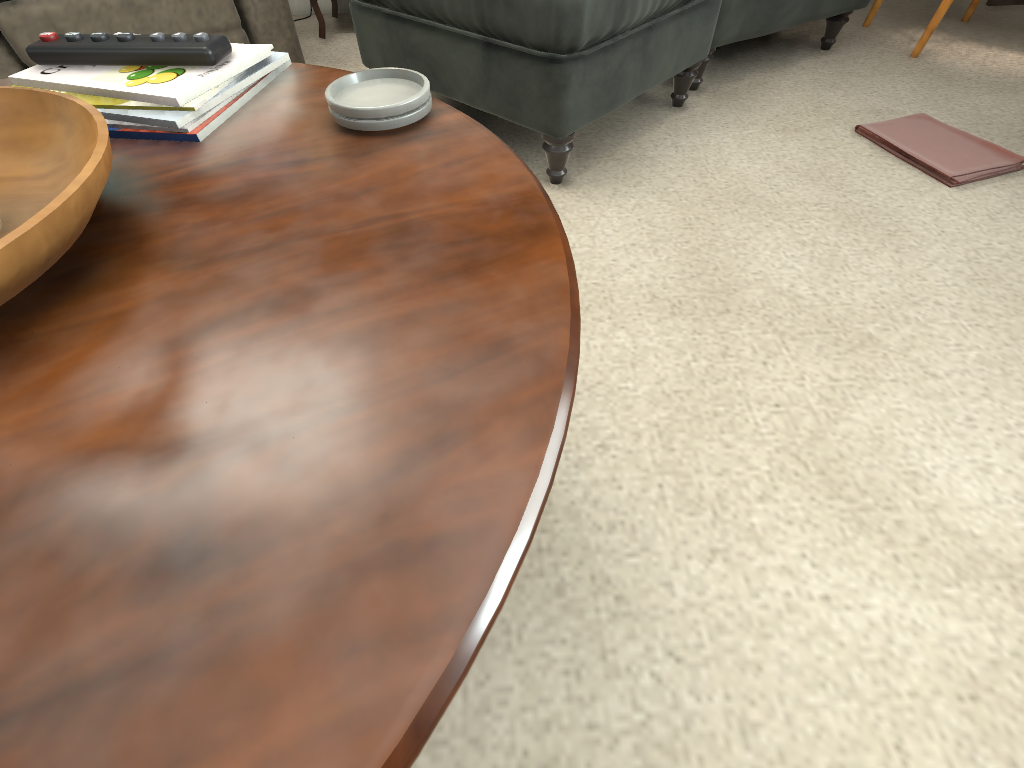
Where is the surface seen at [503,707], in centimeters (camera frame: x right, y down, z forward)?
(-1.0, 39.2, 58.6)

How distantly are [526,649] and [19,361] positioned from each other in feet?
1.91

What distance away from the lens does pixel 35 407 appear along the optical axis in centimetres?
25.8

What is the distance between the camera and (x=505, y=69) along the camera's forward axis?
46.57 inches

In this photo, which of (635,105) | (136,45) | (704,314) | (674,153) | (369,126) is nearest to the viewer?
(369,126)

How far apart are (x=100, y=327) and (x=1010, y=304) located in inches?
57.78

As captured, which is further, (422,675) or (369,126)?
(369,126)

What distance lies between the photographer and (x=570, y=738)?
0.57m

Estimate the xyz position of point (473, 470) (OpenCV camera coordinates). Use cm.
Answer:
(-1.8, 4.1, 22.8)

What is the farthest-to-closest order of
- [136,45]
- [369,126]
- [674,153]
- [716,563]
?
1. [674,153]
2. [716,563]
3. [136,45]
4. [369,126]

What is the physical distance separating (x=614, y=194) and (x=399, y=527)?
1.27 metres

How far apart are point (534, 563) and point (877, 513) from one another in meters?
0.52

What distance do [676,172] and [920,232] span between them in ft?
1.98

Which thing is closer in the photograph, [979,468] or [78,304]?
[78,304]

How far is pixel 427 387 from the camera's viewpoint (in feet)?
0.85

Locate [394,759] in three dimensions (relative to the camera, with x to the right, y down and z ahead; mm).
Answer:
(-40, 127, 164)

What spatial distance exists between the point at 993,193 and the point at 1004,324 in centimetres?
55.0

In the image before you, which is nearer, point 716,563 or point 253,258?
point 253,258

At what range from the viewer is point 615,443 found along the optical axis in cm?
81.5

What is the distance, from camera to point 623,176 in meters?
1.36

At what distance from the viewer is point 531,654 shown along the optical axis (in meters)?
0.62

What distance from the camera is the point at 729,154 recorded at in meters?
1.42

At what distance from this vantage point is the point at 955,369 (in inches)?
35.29
